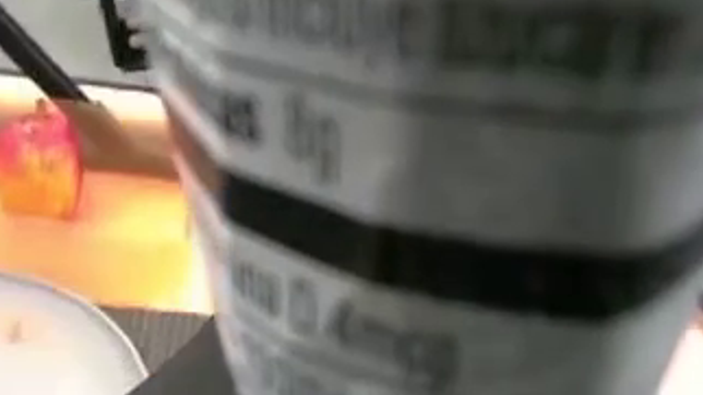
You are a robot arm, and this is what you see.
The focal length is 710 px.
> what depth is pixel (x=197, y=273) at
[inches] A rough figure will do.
Depth: 21 in.
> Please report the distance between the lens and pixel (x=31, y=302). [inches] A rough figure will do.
I'd say 18 in.
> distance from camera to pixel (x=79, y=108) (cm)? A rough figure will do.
Roughly 59 cm from the viewpoint.
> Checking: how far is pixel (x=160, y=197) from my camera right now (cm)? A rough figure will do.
61 cm, roughly.
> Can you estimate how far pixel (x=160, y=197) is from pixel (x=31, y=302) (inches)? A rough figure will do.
About 7 in.
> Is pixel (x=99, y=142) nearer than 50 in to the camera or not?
yes
